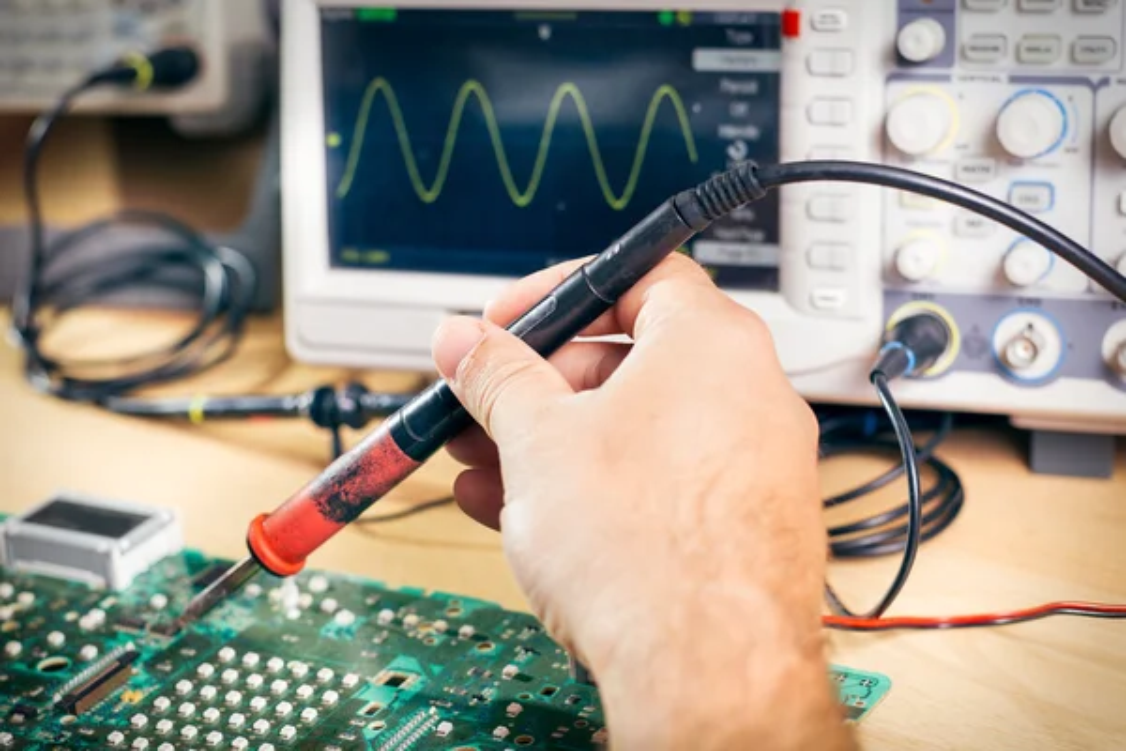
Q: Which of these is closer to the viewer: the oscilloscope screen at x=543, y=134 or the black probe handle at x=550, y=323? Use a full sentence.
A: Out of the oscilloscope screen at x=543, y=134 and the black probe handle at x=550, y=323, closest to the camera is the black probe handle.
Q: I'm curious how long the row of buttons at x=836, y=121 is. I need it in m. Round it. Use a full sentence.
A: The true length of the row of buttons at x=836, y=121, not its pixel size, is 0.10 metres.
Q: I'm wondering whether the row of buttons at x=836, y=121 is less wide than 0.03 metres.
A: Yes
Q: Find the distance between the row of buttons at x=836, y=121 and the camera. I need it in m. Round it. Use a full sentence.
A: The camera sees the row of buttons at x=836, y=121 at a depth of 0.69 metres.
